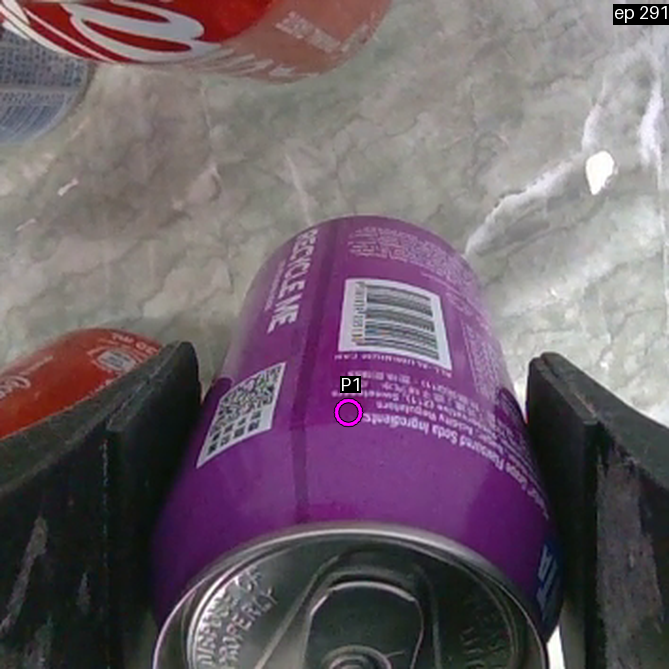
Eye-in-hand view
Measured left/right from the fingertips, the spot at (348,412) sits 0.004 m to the left.
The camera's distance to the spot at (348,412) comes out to 0.099 m.
